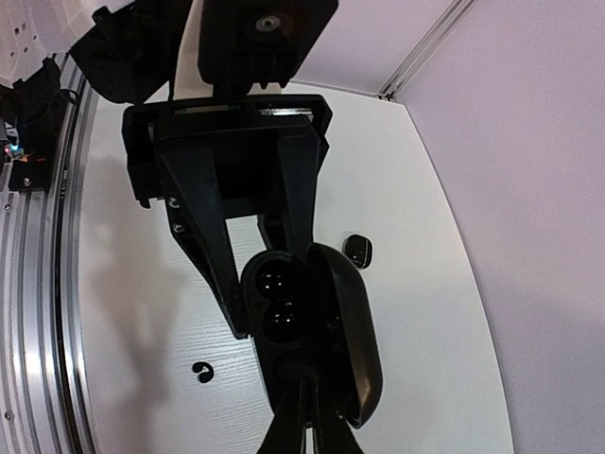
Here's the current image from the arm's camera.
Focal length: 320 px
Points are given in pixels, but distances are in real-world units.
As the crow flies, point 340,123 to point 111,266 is 498 millimeters.
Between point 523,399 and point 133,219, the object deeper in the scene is point 523,399.
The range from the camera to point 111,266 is 359 millimeters.
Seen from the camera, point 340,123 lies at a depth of 636 millimeters.
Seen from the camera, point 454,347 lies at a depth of 514 millimeters.
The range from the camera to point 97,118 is 430 millimeters.
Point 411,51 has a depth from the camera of 690 millimeters.
